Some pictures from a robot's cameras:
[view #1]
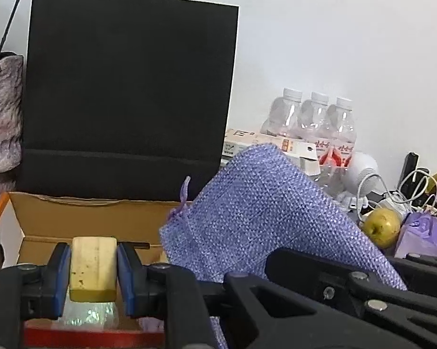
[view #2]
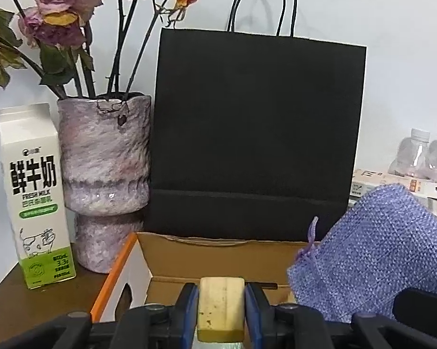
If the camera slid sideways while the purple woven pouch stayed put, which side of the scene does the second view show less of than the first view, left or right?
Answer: right
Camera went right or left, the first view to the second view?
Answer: left
